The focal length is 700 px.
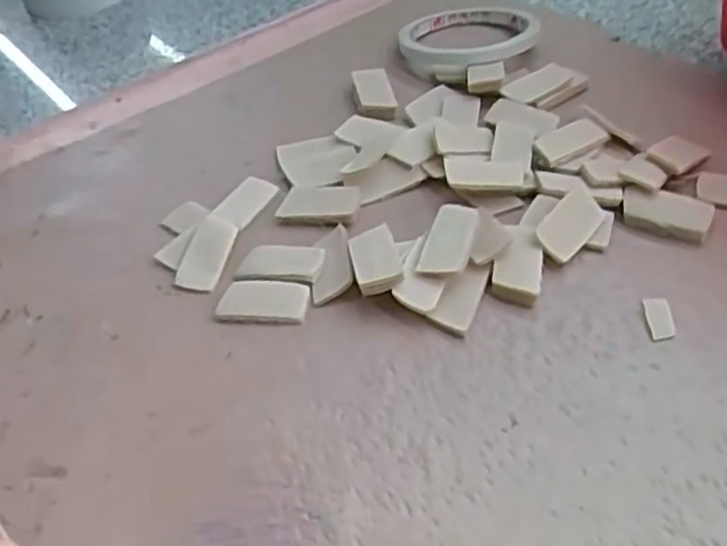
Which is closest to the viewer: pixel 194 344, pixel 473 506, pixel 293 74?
pixel 473 506

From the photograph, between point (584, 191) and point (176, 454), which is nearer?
point (176, 454)

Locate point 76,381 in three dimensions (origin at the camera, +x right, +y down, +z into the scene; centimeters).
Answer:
(-13.4, 5.1, 32.8)

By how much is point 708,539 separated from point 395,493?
114 mm

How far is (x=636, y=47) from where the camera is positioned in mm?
472

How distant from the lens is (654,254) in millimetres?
345

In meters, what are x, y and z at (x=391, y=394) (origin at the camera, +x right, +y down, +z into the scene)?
(0.012, 0.052, 0.302)

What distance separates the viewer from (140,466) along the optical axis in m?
0.29

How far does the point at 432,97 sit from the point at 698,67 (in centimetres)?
17.3

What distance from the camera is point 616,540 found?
0.835 feet

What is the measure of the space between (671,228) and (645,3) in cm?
24.3

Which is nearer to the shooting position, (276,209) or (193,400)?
(193,400)

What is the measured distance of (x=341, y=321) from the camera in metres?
0.34

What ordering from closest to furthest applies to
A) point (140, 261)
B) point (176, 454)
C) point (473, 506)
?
point (473, 506)
point (176, 454)
point (140, 261)

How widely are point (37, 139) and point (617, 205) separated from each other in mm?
365

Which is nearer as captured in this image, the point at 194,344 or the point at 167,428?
the point at 167,428

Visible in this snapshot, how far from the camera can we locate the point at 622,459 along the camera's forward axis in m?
0.28

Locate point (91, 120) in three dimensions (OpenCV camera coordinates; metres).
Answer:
(-0.184, -0.104, 0.477)

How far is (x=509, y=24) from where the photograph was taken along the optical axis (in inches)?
19.34

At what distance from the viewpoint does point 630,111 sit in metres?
0.43

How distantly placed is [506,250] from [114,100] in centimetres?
30.7

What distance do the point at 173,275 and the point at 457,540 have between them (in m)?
0.20

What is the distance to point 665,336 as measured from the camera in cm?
31.2
